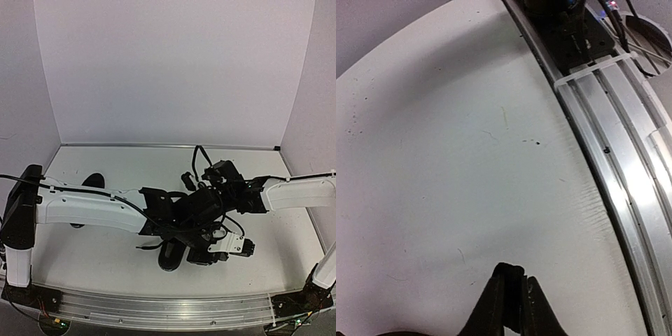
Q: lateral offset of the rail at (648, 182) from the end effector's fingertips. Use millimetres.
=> 117 to the right
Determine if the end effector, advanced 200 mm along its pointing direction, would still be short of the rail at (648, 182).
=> no
